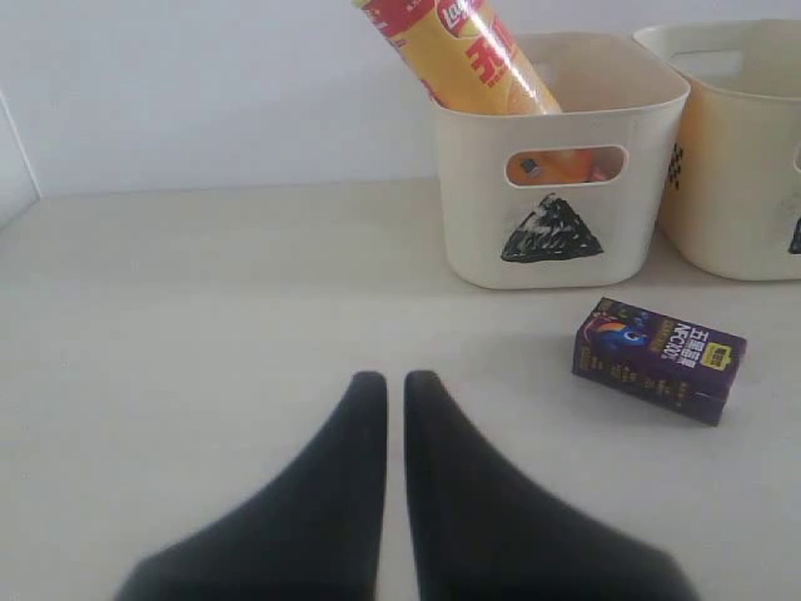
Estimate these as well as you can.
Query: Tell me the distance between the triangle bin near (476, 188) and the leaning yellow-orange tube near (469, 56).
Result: Around 8.9 cm.
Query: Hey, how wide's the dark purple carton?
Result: Probably around 5.5 cm.
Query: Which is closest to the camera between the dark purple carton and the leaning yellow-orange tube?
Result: The dark purple carton sits closer.
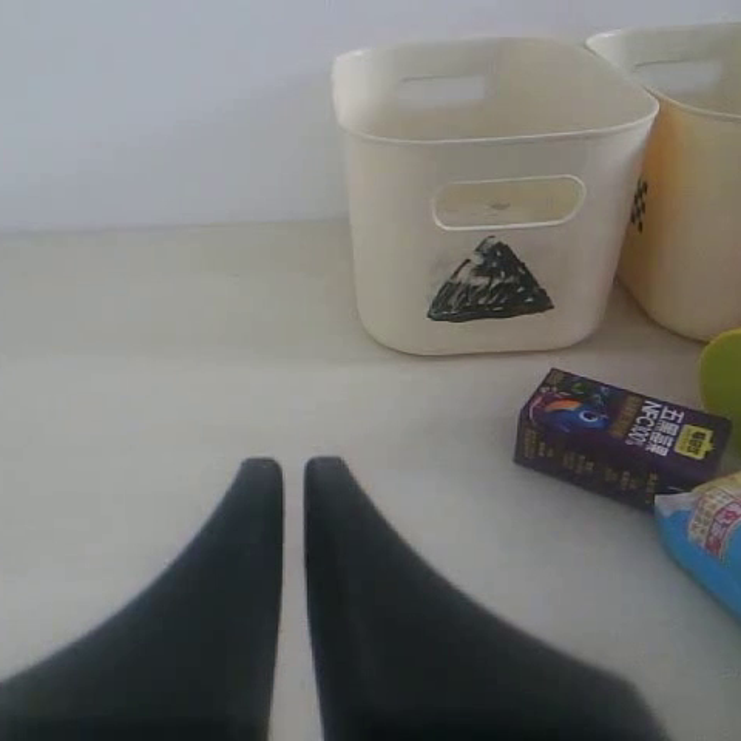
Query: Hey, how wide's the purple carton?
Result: Probably around 5.5 cm.
